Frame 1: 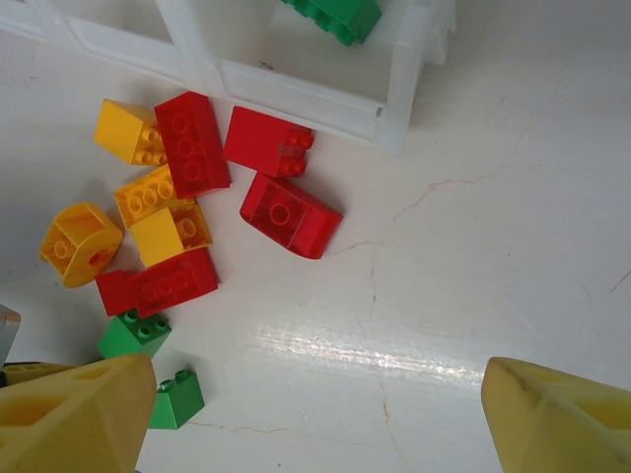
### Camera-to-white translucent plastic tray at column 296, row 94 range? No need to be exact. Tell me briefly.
Approximately 20 cm.

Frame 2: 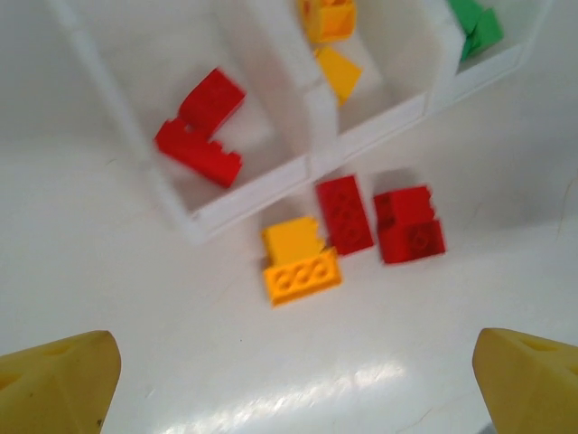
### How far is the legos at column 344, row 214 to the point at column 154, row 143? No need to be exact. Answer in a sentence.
My estimate is 17 cm.

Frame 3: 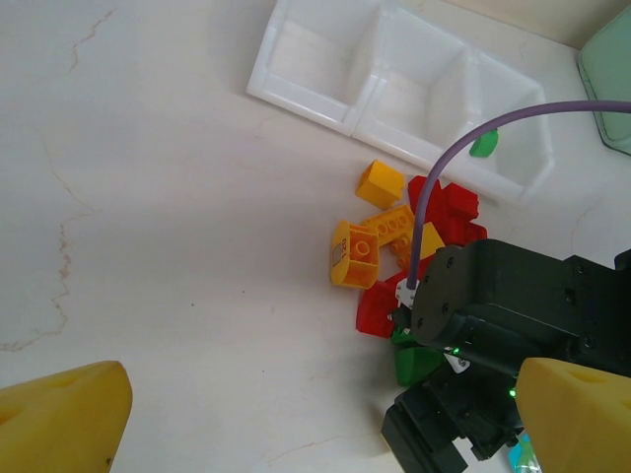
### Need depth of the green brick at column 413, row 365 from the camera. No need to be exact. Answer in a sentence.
It's about 34 cm away.

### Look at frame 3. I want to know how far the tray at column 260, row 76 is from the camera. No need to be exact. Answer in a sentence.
Its depth is about 39 cm.

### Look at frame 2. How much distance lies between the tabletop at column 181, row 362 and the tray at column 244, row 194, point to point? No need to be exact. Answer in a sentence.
I'd say 14 cm.

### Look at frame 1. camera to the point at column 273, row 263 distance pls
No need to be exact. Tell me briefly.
Close to 26 cm.

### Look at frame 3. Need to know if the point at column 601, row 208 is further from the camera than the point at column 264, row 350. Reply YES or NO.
YES

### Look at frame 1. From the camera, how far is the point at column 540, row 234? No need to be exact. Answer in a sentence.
The camera is 20 cm from the point at column 540, row 234.

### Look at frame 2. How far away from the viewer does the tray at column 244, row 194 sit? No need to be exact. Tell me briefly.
Maybe 26 cm.

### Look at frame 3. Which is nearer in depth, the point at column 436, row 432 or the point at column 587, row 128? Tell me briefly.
The point at column 436, row 432, it seems.

